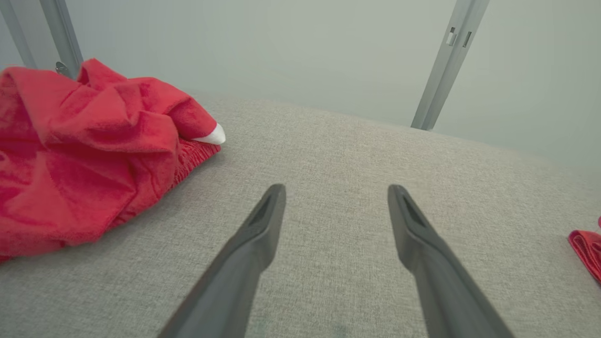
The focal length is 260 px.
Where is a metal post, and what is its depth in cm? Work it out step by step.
Pixel: (443, 66)
Opposite edges: (436, 56), (461, 66)
Apparent size = √((461 − 436)² + (66 − 56)²) = 27 px
Real size ≈ 6.9 cm
Distance from the camera = focal length × real size ÷ apparent size = 260 × 6.9 ÷ 27 = 66.4 cm
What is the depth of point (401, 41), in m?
0.616
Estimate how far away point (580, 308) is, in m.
0.188
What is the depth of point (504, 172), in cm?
33.6
